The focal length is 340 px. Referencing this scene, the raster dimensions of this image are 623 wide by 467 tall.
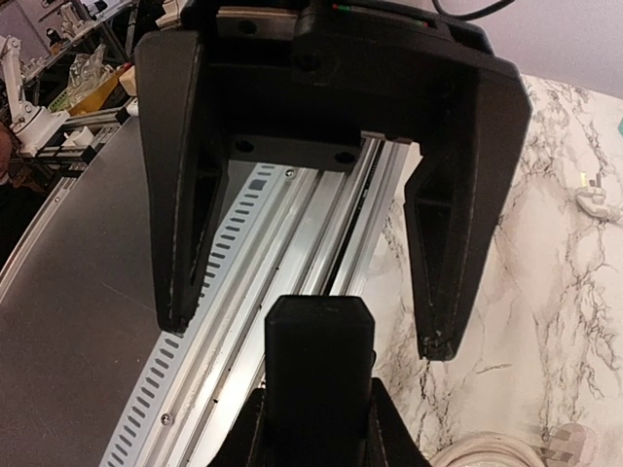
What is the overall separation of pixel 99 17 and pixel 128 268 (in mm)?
3523

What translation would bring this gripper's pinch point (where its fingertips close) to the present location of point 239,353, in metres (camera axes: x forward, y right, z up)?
(0.172, -0.055, -0.051)

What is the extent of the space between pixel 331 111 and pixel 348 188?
0.751 feet

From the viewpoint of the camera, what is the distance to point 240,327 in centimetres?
28.0

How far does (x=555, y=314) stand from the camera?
0.21 meters

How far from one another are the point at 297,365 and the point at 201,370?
0.750 ft

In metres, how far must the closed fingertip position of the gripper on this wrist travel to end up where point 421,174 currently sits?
0.09

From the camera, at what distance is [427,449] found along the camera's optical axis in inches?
7.39

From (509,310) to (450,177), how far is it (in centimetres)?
18.6

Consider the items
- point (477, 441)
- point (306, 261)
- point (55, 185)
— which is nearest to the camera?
point (477, 441)

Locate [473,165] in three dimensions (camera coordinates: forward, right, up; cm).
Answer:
(7.7, 4.3, 1.6)

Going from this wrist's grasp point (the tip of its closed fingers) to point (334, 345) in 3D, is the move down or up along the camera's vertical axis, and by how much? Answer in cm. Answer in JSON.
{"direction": "up", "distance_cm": 2.6}

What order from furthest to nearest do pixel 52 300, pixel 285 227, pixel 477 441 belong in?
pixel 52 300, pixel 285 227, pixel 477 441

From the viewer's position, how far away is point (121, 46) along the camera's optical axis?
8.876 feet

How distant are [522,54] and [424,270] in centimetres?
51.8

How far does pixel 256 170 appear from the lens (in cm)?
38.7

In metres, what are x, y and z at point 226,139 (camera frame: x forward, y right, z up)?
(0.117, -0.028, 0.033)

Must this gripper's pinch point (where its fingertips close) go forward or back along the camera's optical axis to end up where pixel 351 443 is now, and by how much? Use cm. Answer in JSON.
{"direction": "back", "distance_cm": 2.1}

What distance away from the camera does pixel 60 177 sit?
1.832 ft

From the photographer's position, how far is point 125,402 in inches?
10.27

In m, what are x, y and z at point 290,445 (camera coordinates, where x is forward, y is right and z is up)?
(0.072, -0.003, -0.053)

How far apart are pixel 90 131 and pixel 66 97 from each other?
0.68 m

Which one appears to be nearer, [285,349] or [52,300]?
[285,349]

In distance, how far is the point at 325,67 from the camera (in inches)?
3.32

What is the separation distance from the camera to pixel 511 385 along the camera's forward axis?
0.637 ft

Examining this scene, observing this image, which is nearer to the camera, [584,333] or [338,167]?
[338,167]
